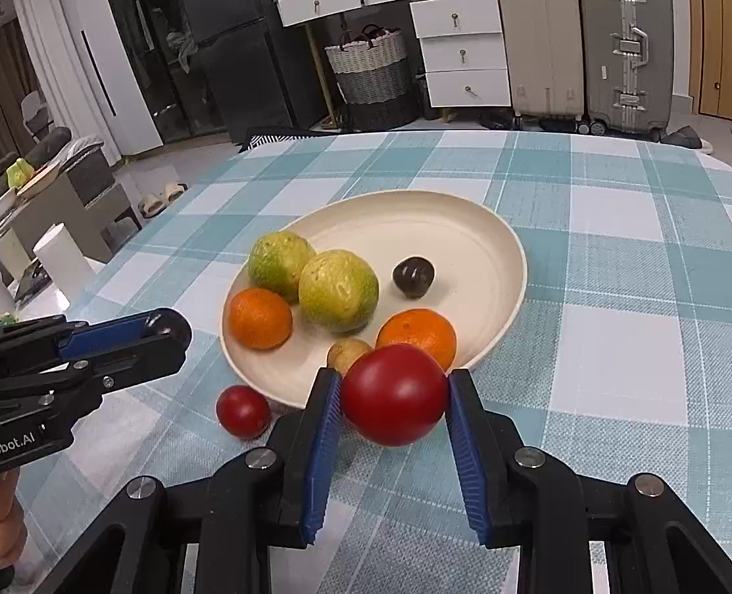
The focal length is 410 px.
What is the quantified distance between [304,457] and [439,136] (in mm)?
470

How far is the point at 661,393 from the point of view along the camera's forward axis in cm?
17.1

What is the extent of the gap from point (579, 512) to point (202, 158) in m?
2.806

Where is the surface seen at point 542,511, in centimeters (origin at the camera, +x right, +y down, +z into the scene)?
(3.1, 3.9, 6.1)

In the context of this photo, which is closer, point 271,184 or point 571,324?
point 571,324

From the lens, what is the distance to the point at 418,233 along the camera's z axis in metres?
0.317

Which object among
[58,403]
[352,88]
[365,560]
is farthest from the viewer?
[352,88]

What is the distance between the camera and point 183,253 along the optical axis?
0.413m

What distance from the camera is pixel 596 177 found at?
1.085ft

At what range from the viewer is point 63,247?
0.562 m

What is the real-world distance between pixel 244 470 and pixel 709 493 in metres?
0.203

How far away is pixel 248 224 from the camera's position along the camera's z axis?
0.422 m

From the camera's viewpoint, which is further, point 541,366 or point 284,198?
point 284,198

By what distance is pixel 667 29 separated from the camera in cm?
90.3

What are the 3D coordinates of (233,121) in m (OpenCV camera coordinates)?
(-0.799, -1.032, 2.143)

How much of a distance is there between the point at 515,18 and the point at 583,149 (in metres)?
1.295

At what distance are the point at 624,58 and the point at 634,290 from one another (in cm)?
145.7

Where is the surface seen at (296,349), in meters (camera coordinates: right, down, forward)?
(-0.046, 0.035, 0.263)

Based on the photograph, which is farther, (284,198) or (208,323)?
(284,198)

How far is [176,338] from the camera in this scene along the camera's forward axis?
0.567 feet

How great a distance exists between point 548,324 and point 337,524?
0.167m

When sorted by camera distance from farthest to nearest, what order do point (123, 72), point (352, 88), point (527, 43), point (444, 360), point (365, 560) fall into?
point (123, 72) > point (352, 88) > point (527, 43) > point (444, 360) > point (365, 560)

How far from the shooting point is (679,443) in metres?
0.148
